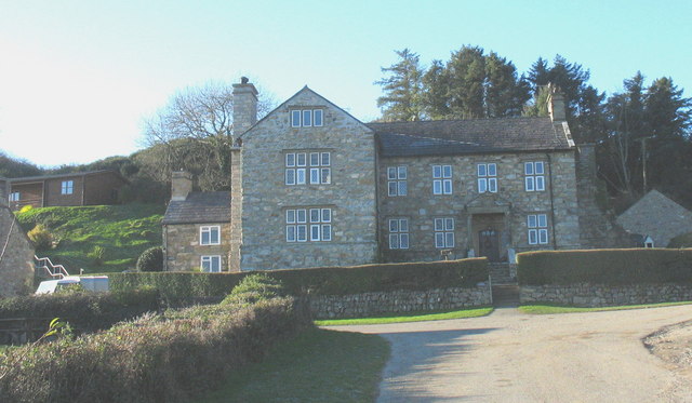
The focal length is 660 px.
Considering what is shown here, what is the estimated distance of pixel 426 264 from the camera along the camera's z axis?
30312 millimetres

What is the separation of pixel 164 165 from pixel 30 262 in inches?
966

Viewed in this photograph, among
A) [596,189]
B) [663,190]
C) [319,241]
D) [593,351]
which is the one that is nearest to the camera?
[593,351]

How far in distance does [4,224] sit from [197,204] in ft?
36.2

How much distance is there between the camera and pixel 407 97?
7131 centimetres

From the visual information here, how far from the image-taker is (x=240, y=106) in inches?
1570

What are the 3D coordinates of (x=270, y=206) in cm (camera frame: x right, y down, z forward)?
(-417, 30, 3669)

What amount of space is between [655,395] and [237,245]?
30237mm

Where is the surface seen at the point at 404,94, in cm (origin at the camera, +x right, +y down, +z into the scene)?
(642, -1166, 7200)

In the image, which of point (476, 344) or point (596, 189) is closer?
point (476, 344)

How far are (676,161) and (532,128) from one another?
2878 cm

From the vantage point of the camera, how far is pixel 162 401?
9.79 metres

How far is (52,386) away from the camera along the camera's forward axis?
769 cm

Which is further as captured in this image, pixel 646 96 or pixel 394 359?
pixel 646 96

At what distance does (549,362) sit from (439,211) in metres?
24.1

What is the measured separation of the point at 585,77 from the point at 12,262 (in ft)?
179

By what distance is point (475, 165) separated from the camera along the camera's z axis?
39.0m

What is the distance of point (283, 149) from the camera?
36969 millimetres

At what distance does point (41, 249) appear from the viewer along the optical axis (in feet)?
165

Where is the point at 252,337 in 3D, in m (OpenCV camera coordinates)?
(-2.07, 3.02, 14.66)

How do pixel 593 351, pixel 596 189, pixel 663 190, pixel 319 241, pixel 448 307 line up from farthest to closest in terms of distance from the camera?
pixel 663 190, pixel 596 189, pixel 319 241, pixel 448 307, pixel 593 351

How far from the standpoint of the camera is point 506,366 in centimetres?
1470

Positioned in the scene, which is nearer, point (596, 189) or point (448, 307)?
point (448, 307)
